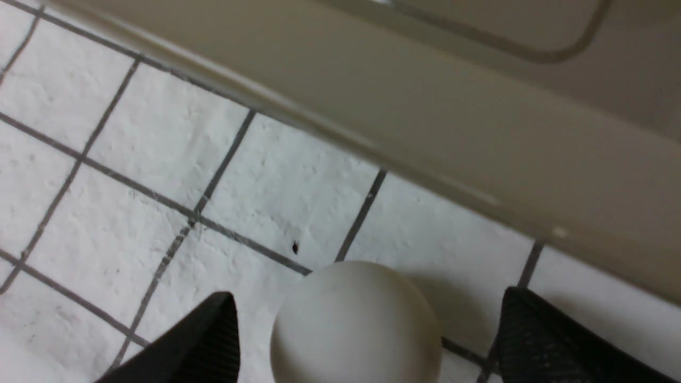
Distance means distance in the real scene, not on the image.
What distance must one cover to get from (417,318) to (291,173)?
0.064 m

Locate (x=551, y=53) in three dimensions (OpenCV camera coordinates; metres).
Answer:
(0.058, -0.043, 0.141)

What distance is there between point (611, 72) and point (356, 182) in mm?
78

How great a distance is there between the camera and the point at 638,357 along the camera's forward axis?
0.121 meters

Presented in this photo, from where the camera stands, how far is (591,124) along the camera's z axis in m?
0.049

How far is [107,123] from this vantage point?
0.164 metres

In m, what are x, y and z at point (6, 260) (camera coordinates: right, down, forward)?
(-0.113, 0.020, 0.158)

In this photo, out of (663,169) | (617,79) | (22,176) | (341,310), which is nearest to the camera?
(663,169)

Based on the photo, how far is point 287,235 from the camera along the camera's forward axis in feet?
0.471

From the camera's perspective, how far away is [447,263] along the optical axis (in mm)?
134

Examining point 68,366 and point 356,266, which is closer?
point 356,266

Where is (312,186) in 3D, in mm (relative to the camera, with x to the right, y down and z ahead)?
(-12, -4, 146)

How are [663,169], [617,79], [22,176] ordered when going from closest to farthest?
[663,169] < [617,79] < [22,176]

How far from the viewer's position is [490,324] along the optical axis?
128 millimetres

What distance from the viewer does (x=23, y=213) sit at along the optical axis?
0.161 m

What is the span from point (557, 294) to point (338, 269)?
0.060 meters

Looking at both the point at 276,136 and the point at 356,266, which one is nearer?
the point at 356,266

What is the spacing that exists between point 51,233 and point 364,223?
0.336 feet

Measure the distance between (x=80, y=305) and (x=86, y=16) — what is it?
0.369 ft

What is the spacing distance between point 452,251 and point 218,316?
0.214 ft

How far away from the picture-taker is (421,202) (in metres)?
0.139

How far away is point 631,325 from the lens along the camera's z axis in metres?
0.123

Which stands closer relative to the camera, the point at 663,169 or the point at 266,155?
the point at 663,169
